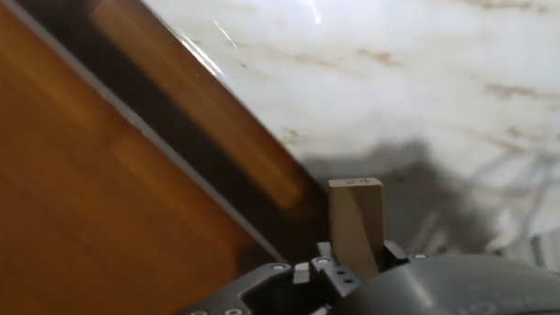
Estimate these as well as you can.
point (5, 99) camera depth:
0.226 meters
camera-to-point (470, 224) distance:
0.520 meters
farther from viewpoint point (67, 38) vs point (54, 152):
point (67, 38)
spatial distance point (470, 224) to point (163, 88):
0.402 meters
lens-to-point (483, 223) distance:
0.519 meters
